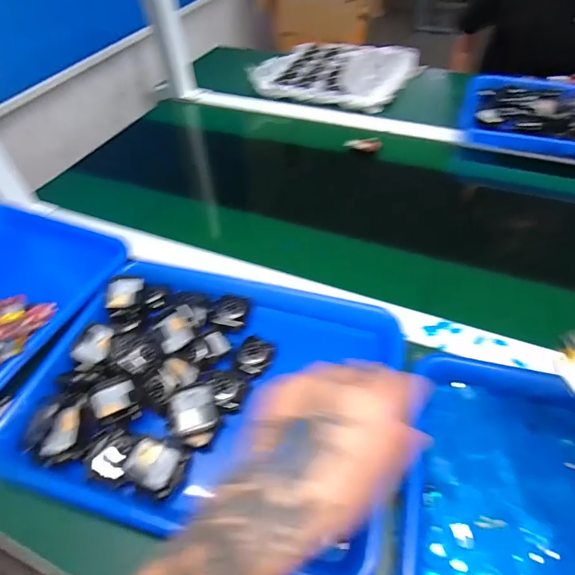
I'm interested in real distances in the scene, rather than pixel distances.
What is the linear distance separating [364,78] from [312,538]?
2.673 feet

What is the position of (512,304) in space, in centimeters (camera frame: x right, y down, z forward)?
(27.9, 2.1, 48.5)

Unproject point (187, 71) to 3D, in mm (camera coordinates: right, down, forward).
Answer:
(-203, -440, 793)

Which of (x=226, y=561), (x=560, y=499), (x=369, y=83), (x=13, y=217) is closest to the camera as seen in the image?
(x=226, y=561)

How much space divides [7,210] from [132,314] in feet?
0.880

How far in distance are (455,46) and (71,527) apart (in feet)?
4.393

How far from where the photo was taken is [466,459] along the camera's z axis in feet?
1.098

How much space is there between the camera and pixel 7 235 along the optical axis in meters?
0.516

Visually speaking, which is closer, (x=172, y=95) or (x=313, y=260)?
(x=313, y=260)

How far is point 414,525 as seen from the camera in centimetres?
28.5

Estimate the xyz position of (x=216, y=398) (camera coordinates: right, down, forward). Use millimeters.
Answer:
(-66, 103, 363)

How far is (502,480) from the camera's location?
1.063 feet

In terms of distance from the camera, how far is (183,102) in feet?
2.692

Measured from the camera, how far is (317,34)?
5.595 feet

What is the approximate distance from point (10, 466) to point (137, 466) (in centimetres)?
10.6

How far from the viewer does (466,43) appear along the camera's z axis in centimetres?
103.5

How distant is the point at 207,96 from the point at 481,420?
762 mm

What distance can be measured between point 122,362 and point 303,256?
0.297 metres

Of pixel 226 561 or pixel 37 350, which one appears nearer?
pixel 226 561

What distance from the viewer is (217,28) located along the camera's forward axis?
60.13 inches

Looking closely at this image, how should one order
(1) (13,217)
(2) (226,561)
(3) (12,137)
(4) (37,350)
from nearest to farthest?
1. (2) (226,561)
2. (4) (37,350)
3. (1) (13,217)
4. (3) (12,137)

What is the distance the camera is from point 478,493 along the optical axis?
12.52 inches
